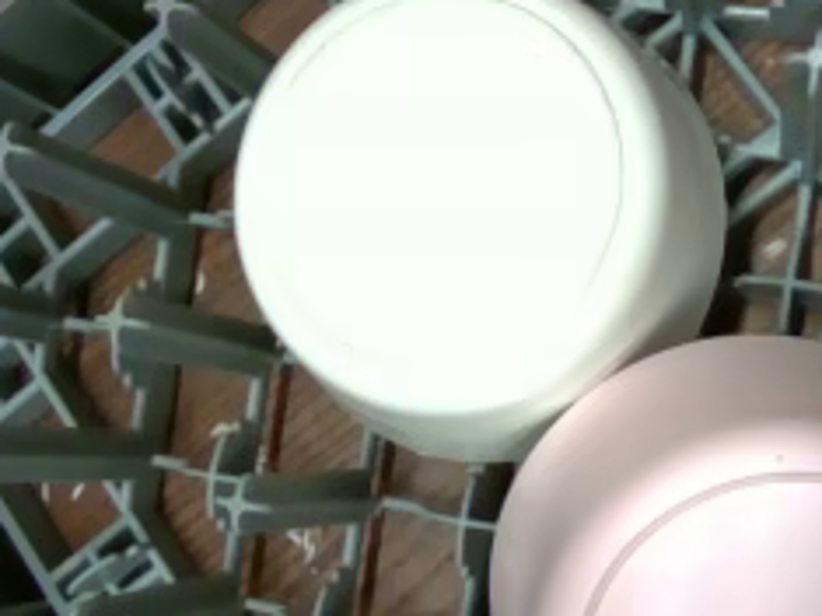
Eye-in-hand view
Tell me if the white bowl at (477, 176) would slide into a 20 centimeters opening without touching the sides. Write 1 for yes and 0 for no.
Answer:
1
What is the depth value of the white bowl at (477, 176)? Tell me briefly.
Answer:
The distance between the lens and the white bowl at (477, 176) is 0.238 meters.
